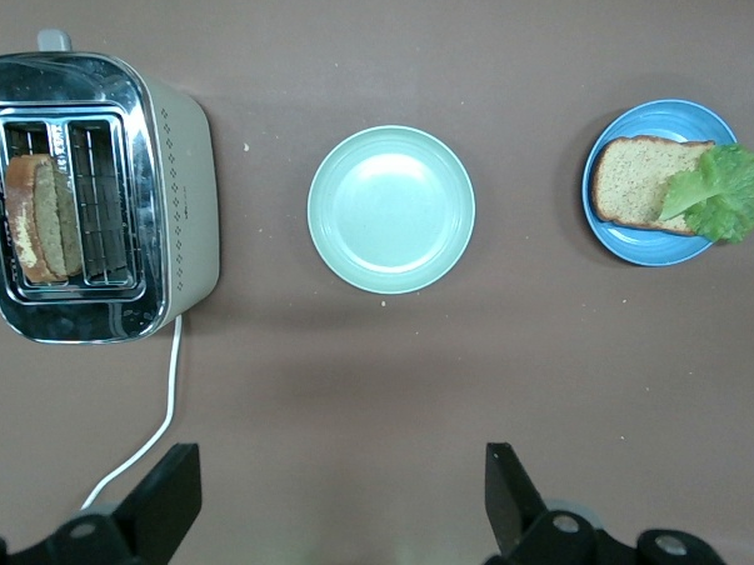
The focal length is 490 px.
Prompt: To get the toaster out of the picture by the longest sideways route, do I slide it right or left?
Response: Right.

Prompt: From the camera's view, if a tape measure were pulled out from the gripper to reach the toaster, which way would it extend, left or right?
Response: Left.

